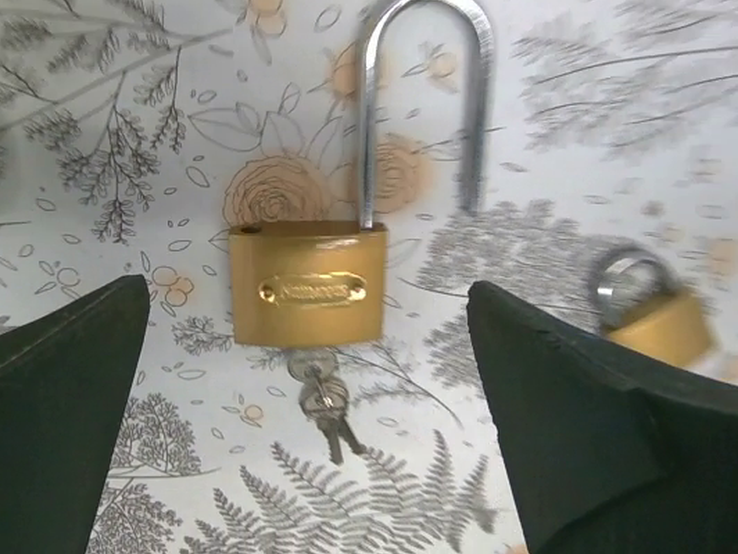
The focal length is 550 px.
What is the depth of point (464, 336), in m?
0.224
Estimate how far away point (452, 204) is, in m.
0.204
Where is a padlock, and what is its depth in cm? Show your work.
Pixel: (665, 326)
Edges: (599, 263), (696, 360)
Span in pixels = √((696 − 599)² + (360 − 263)²) = 137 px
Actual span ≈ 5.7 cm
Depth = focal length × actual span / span in pixels = 550 × 5.7 / 137 = 22.9 cm
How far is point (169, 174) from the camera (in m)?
0.196
